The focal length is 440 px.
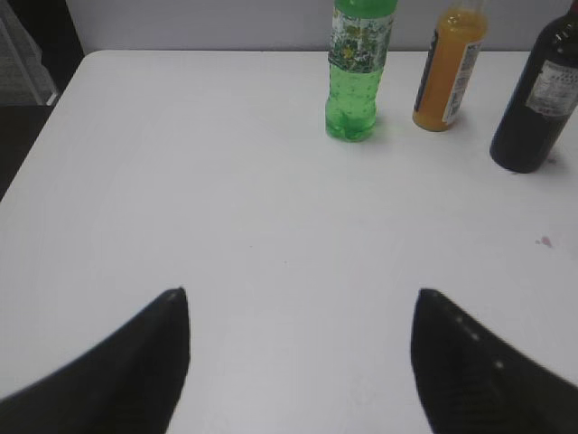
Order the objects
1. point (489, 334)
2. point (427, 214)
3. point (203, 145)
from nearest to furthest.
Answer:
point (489, 334) → point (427, 214) → point (203, 145)

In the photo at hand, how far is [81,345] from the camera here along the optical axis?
0.358 meters

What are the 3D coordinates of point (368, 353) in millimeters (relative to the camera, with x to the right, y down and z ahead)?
(62, 118, 353)

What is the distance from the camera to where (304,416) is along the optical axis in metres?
0.321

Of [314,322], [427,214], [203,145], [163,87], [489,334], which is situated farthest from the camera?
[163,87]

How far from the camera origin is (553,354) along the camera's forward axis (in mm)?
352

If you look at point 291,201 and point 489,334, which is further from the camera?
point 291,201

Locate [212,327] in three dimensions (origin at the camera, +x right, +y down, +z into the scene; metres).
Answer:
(-0.065, 0.102, 0.368)

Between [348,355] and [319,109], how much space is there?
33.1 centimetres

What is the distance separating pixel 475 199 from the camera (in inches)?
18.38

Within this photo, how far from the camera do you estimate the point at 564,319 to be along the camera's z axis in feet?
1.221

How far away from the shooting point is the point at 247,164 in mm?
505

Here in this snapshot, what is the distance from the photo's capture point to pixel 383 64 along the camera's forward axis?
1.563 ft

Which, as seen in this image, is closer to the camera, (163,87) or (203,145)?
(203,145)

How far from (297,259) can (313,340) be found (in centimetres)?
8.0

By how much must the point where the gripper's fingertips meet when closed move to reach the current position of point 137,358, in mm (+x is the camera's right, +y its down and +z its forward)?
(-31, -3, -35)

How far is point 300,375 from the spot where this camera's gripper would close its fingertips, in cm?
24.2

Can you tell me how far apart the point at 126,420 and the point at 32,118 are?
0.930 meters

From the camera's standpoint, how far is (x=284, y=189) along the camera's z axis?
47.8 centimetres

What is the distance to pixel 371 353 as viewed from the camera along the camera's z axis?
35.3cm

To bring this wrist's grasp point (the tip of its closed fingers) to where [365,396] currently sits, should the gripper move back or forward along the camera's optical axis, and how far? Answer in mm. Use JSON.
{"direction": "forward", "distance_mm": 210}

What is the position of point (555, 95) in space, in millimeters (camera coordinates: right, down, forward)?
(247, -101, 417)

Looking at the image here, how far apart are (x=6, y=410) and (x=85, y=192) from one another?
1.466 ft

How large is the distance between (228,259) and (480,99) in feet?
1.326

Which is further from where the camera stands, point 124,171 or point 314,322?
point 124,171

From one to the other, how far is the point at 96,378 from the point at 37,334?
34.6 cm

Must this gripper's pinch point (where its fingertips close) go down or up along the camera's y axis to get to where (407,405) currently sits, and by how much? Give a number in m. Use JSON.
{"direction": "down", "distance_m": 0.114}
